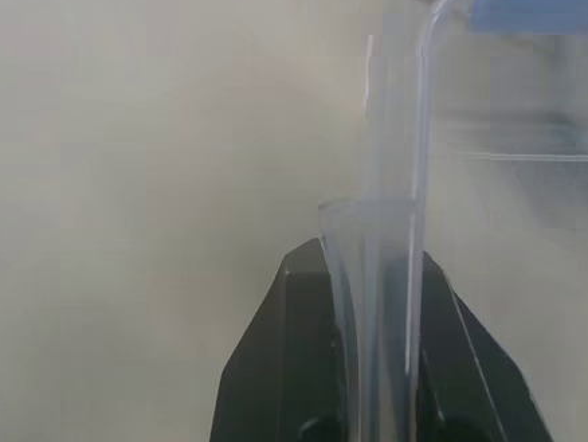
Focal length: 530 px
Can you tell how far the spot at [249, 398] is from the camera? Answer: 2.5 inches
What depth would a depth sensor at the camera report for the spot at [485, 340]? Answer: 2.7 inches
From the spot at [249, 398], how far is the spot at [418, 380]? Answer: 0.8 inches
Does the spot at [220, 411] sit beyond the 2 inches mark from the camera? Answer: yes
How far from the spot at [220, 411] is the spot at [485, 340]? Answer: 1.4 inches
